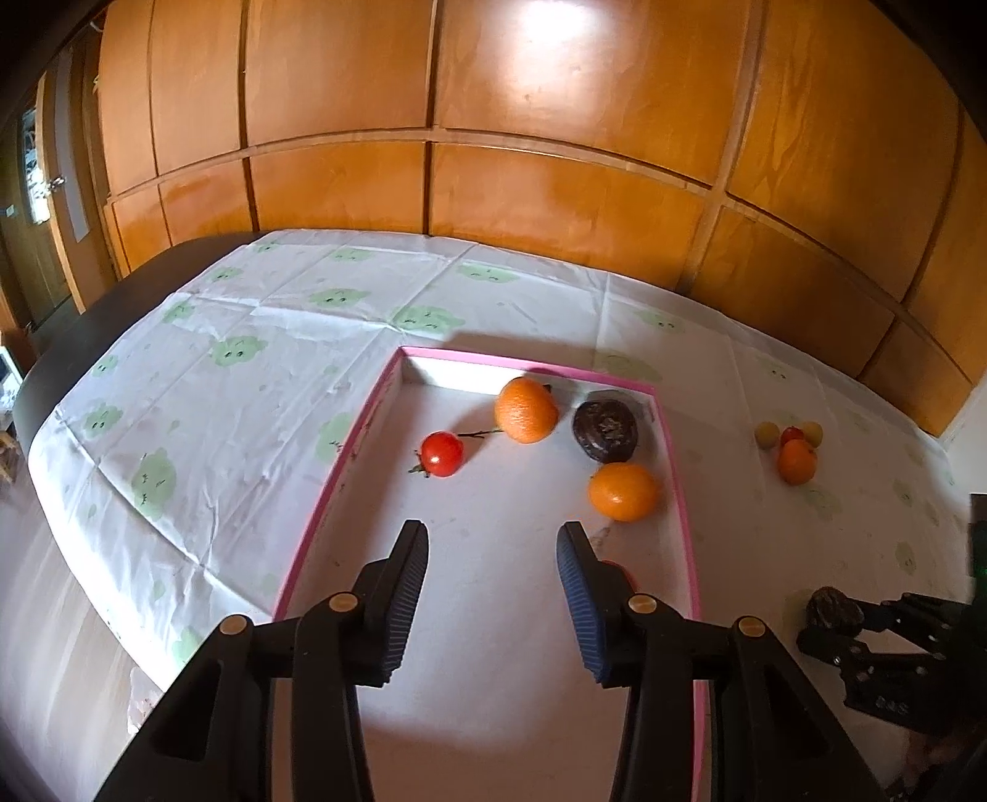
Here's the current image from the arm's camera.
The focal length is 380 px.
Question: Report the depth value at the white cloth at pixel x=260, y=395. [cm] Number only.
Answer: 25.6

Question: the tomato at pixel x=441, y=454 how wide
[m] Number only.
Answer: 0.025

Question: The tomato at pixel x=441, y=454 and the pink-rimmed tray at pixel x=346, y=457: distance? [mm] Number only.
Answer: 53

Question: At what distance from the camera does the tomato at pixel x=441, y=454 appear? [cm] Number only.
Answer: 20.6

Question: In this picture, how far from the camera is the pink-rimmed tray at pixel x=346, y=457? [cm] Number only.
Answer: 19.4

